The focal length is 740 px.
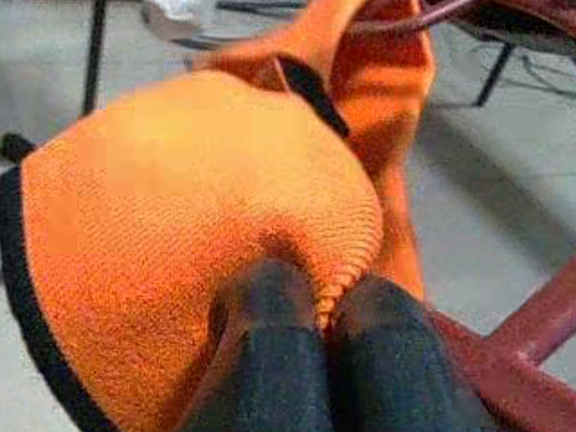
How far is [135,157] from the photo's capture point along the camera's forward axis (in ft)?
0.41

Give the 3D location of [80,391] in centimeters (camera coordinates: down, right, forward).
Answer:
(2.6, -3.1, 10.6)

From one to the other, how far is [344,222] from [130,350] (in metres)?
0.04

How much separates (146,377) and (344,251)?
3.5 centimetres

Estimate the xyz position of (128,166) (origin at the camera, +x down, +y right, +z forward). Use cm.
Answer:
(-0.8, -2.7, 12.2)

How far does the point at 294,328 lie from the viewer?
2.93 inches

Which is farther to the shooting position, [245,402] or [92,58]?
[92,58]

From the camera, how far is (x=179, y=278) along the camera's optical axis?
109mm

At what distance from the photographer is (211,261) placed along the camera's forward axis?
110 millimetres

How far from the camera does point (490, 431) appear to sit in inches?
2.59

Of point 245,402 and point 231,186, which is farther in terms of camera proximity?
point 231,186

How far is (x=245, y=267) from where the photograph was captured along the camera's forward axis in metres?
0.10

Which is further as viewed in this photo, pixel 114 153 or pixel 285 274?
pixel 114 153

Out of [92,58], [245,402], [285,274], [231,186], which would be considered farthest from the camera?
[92,58]

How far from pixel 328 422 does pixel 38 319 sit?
61 millimetres

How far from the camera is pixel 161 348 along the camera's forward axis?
10.6 centimetres

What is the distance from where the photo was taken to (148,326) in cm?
10.7

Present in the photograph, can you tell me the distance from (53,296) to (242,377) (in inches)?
2.12

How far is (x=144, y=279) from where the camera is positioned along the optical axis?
108 mm

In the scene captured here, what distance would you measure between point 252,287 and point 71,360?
36mm

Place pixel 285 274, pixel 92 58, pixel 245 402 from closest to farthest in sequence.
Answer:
1. pixel 245 402
2. pixel 285 274
3. pixel 92 58

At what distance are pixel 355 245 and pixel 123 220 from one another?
3.7cm

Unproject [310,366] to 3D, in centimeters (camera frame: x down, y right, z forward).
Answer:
(1.4, 0.2, 6.9)
